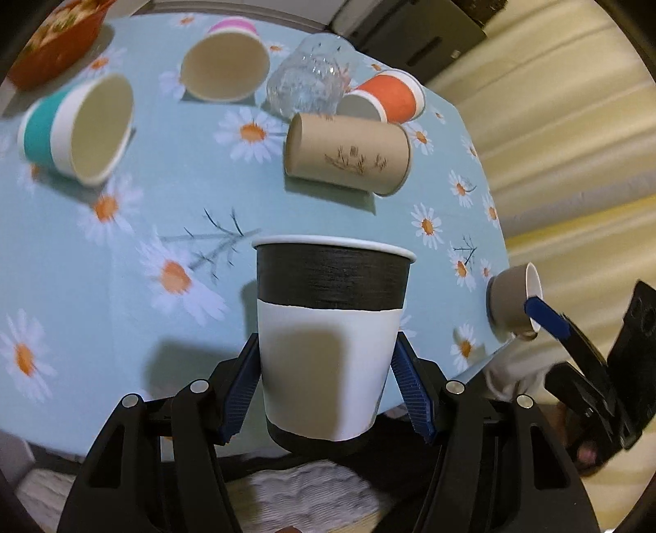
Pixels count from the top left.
**What's the depth to the point at (499, 306)? (in metres) Just the number.**
0.291

**For this image, determine the depth of the point at (384, 85). (in metres) Just the number.**
0.203

**please estimate depth for the cup at (332, 344)
(in metres) Just the number.**
0.085

**the depth at the point at (348, 292)? (in metres) Just the number.**
0.084

**Depth-wise, which is further back, the point at (529, 271) or the point at (153, 213)?**
point at (529, 271)

**What is the range offset of the point at (415, 172) behind the point at (355, 123)? (in metres) Just the number.**
0.119

**Judging from the image, how far is the cup at (332, 344) from the point at (355, 123)? (in metres) Just the number.**
0.159

